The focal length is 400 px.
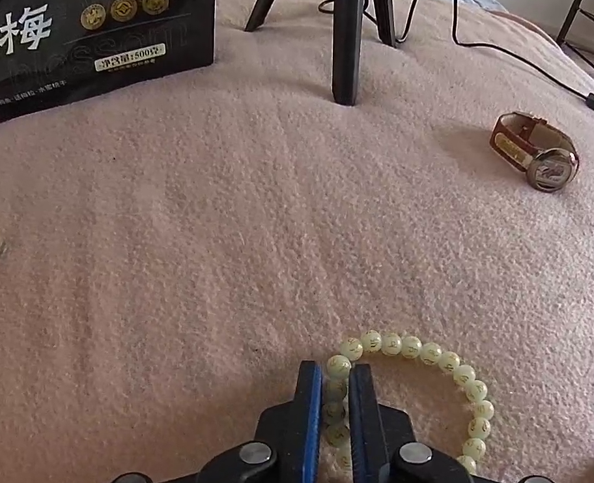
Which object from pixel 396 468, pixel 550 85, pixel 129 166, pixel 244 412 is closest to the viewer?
pixel 396 468

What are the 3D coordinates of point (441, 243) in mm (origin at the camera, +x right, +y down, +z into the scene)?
(63, 0, 167)

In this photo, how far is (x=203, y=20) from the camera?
0.226 meters

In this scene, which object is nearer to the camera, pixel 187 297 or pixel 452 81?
pixel 187 297

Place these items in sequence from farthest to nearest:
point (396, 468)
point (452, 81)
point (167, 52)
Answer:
point (452, 81) > point (167, 52) > point (396, 468)

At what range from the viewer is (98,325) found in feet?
0.429

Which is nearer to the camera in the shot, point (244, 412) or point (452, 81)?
point (244, 412)

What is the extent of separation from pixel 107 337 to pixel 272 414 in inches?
2.78

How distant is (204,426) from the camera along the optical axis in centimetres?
11.3

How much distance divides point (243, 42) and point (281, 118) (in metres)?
0.114

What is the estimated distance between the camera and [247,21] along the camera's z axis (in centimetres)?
31.4

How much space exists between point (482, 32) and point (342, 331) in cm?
39.4

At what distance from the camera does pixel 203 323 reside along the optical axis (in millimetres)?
136

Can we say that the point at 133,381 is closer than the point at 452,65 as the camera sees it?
Yes

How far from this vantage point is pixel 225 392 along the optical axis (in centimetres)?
12.1

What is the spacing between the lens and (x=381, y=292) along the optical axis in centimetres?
15.0

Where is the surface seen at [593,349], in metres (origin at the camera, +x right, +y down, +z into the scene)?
(0.130, 0.046, 0.138)

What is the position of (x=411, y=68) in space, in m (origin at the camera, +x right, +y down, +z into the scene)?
(0.085, -0.135, 0.280)

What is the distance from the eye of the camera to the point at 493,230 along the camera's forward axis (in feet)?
0.578

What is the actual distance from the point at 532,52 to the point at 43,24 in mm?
462

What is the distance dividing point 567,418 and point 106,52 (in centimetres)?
30.7

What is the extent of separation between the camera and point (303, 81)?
0.818ft

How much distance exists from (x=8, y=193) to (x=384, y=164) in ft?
0.646
